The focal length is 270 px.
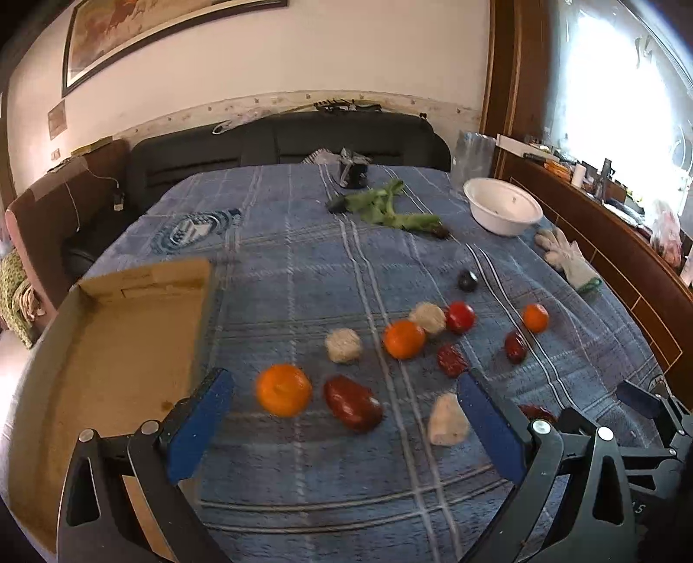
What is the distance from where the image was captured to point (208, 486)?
120 millimetres

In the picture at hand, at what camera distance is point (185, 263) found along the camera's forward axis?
0.758ft

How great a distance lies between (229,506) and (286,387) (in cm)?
9.2

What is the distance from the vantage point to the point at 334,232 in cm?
33.9

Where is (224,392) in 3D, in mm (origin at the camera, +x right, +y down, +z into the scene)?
(-49, 41, 95)

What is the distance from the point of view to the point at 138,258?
0.30 m

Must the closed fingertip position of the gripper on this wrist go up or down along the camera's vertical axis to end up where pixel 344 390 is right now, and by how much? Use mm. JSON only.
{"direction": "down", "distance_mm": 28}

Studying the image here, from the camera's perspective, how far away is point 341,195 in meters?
0.40

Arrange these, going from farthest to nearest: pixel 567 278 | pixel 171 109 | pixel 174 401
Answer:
pixel 171 109, pixel 567 278, pixel 174 401

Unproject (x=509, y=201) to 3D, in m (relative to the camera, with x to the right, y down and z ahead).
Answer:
(0.311, -0.170, 0.416)

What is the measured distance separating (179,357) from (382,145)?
130.3 cm

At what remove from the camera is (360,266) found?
0.29m

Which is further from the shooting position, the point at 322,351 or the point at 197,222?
the point at 197,222

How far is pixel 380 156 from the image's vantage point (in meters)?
1.21

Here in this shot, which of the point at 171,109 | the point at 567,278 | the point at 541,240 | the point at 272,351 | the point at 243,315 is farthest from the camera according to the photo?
the point at 171,109

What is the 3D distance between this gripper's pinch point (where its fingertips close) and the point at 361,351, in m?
0.09

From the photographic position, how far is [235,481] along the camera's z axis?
0.13 m

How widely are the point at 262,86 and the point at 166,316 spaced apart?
149.1 centimetres

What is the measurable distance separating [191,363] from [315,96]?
151.9 centimetres

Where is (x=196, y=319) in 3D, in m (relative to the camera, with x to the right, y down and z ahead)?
(-0.115, 0.022, 0.183)

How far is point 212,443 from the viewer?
0.474 ft

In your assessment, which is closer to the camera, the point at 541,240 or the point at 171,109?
the point at 541,240

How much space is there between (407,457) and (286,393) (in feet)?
0.30

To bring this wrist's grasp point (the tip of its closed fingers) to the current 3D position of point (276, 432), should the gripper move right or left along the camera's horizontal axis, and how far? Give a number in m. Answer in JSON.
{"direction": "left", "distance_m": 0.046}

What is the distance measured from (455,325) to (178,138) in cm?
156.8

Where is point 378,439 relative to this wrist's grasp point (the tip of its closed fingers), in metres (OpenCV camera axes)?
(0.023, 0.064, 0.027)

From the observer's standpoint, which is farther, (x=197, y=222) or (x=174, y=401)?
(x=197, y=222)
